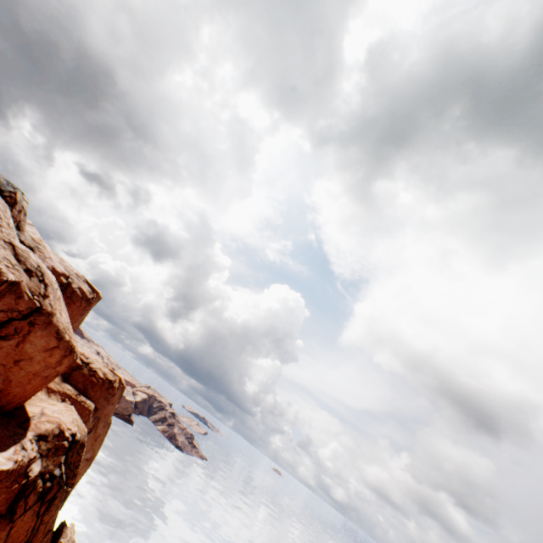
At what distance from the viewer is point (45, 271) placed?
2802 centimetres

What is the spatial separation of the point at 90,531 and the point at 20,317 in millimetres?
42405

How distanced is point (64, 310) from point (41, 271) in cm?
567

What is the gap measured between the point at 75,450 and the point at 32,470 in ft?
20.4

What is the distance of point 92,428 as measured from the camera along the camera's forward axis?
44719mm

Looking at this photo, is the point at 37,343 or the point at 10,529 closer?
the point at 10,529

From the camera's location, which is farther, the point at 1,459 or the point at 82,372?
the point at 82,372

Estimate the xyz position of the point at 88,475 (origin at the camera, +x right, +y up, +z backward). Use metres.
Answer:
(-38.49, -42.96, -57.16)

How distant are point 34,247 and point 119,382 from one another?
30563 mm

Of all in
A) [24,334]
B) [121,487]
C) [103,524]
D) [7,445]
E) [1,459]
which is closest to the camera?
[1,459]

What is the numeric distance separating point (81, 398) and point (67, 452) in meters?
15.5

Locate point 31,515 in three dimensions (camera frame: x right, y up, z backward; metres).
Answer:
(-20.14, -20.50, -22.81)

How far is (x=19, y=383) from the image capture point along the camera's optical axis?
2566 cm

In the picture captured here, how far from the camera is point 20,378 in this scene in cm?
2562

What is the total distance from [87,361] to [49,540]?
865 inches

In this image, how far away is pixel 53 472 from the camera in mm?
24812

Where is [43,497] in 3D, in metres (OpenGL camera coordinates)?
(-19.93, -19.78, -23.75)

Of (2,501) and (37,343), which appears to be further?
(37,343)

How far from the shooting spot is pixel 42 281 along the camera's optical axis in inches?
1068

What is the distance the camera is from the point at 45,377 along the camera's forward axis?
27641mm

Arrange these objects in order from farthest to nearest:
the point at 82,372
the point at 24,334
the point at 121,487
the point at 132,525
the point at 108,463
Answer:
the point at 108,463 > the point at 121,487 > the point at 132,525 > the point at 82,372 > the point at 24,334

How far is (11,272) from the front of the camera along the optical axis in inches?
914

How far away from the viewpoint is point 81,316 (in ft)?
121
